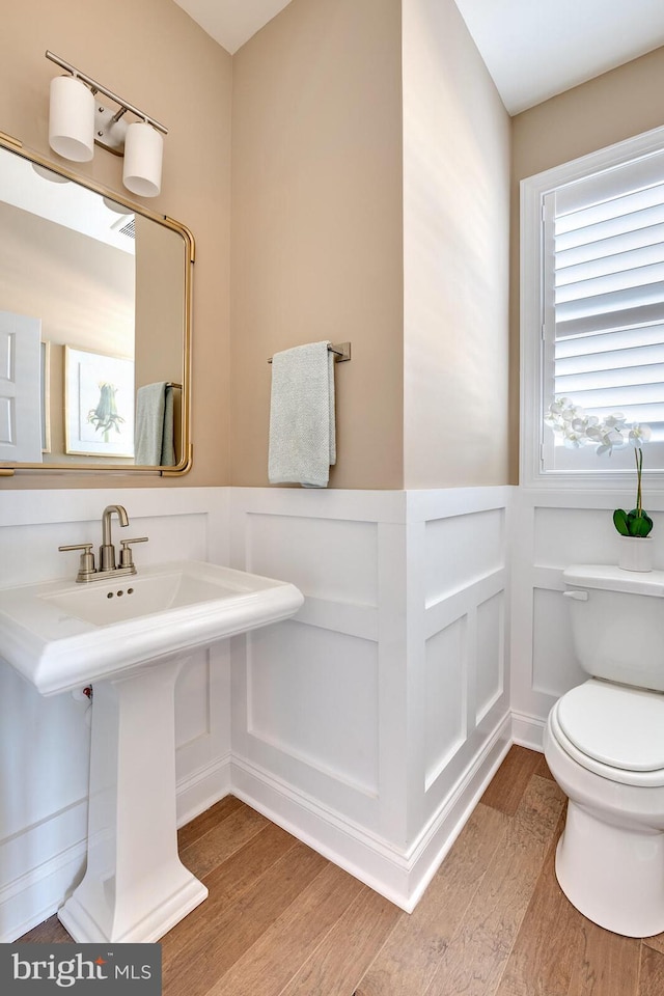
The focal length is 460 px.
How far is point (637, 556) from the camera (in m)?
1.593
